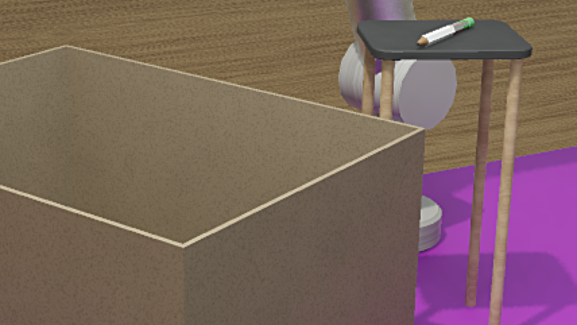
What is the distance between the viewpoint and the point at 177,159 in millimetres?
1197

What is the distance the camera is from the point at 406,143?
1.01m

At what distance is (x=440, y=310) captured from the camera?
121.4 centimetres

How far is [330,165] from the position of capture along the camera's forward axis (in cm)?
109.2

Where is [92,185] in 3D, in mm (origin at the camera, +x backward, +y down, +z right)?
(-1274, 23, -193)

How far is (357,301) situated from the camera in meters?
1.00

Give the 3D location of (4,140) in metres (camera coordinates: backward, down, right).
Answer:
(-1.203, -0.020, -0.264)

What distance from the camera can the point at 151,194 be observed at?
4.032 ft

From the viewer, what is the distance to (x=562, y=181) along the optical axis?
1547 millimetres

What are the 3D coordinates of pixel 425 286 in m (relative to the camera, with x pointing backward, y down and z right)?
(-1.263, 0.122, 0.135)

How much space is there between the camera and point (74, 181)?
1288 mm

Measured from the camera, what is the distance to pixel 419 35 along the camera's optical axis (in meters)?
1.08
